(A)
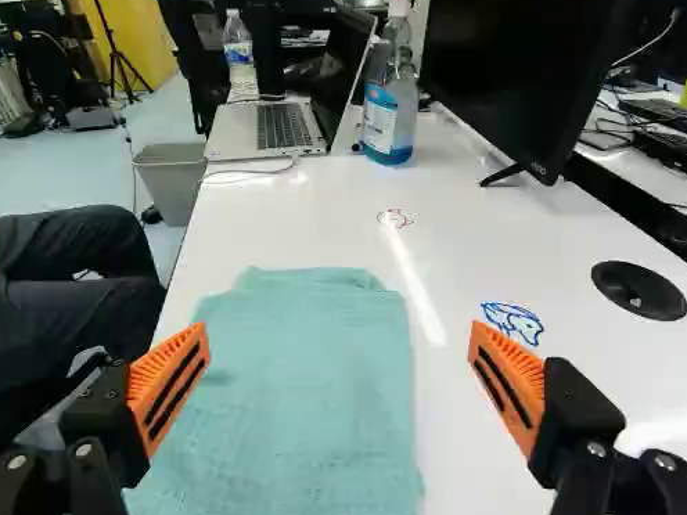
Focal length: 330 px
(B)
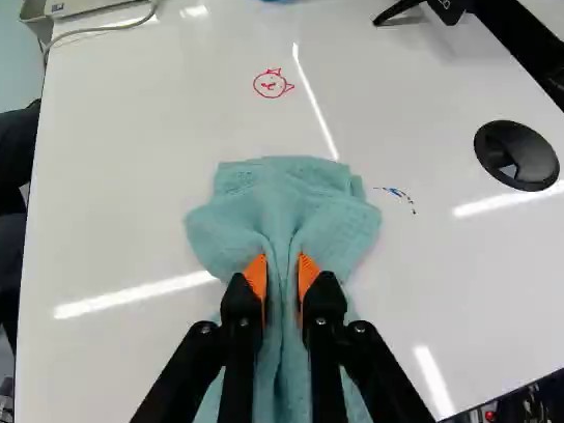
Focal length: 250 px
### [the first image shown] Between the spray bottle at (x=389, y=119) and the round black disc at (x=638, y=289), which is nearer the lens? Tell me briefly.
the round black disc

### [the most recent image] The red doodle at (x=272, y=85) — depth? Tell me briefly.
It's roughly 30.7 cm from the lens.

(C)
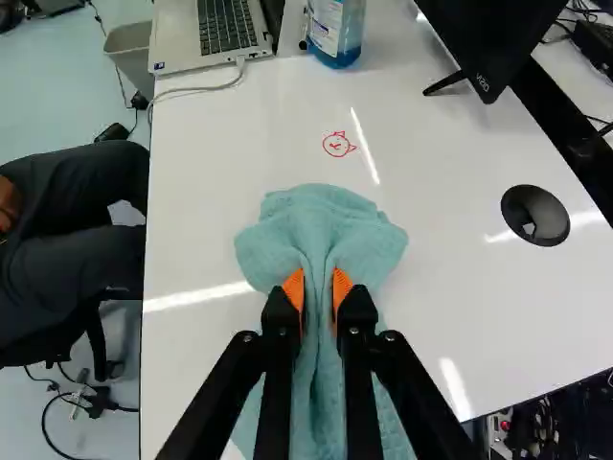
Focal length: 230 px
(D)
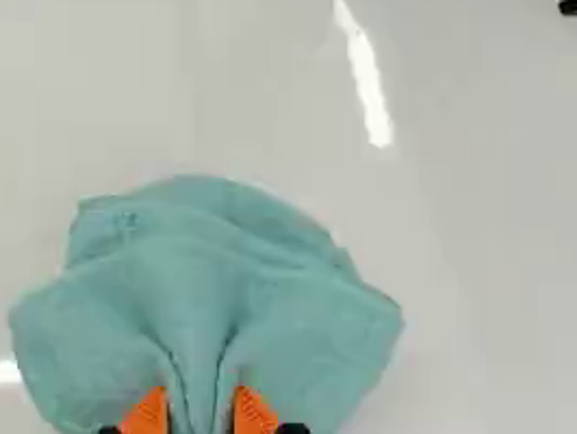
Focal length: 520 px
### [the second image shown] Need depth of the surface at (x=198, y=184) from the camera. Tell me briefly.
About 25.1 cm.

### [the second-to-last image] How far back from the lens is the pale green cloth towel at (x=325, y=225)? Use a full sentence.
The pale green cloth towel at (x=325, y=225) sits about 20.8 cm away.

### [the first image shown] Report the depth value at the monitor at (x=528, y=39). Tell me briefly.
That's 46.0 cm.

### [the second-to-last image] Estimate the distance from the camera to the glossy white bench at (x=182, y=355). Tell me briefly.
Approximately 24.2 cm.

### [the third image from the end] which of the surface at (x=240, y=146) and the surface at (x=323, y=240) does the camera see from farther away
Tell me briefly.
The surface at (x=240, y=146), by depth.

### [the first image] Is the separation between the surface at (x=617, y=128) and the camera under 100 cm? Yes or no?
Yes

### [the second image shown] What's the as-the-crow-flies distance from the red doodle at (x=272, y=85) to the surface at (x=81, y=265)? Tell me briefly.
Roughly 27.8 cm in a straight line.

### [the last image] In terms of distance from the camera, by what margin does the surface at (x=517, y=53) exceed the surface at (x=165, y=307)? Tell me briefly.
My estimate is 22.4 cm.

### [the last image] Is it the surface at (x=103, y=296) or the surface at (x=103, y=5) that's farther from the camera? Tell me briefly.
It would be the surface at (x=103, y=5).

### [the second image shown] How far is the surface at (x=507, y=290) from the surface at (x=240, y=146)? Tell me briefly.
It's about 28.2 cm.

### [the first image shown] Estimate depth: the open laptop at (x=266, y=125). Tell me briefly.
Depth: 69.8 cm.

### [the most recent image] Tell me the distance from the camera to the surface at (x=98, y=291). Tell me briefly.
Depth: 18.9 cm.

